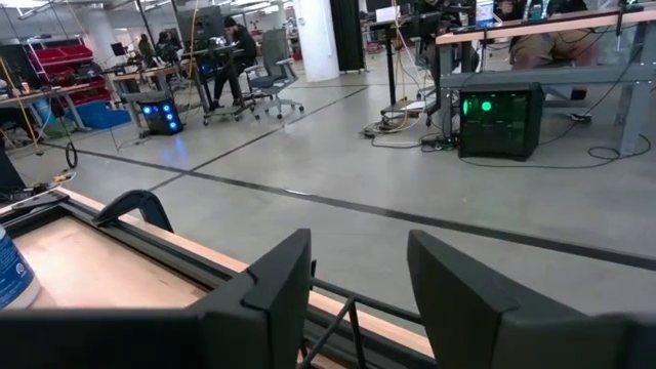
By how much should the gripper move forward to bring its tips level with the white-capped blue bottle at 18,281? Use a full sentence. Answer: The remaining forward travel before the fingers are even with the white-capped blue bottle at 18,281 is 16.0 cm.
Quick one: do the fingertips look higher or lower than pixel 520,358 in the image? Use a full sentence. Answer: In the image, the fingertips appear higher than pixel 520,358.
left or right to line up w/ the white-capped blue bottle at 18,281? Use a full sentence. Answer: With respect to the fingers, the white-capped blue bottle at 18,281 is located on the left.
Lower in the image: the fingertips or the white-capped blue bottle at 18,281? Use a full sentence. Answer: The white-capped blue bottle at 18,281 is lower in the image.
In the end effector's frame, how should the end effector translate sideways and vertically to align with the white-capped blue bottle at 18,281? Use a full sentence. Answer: The sideways and vertical offset from the gripper's axis to the white-capped blue bottle at 18,281 is 29.8 cm left and 13.6 cm down.
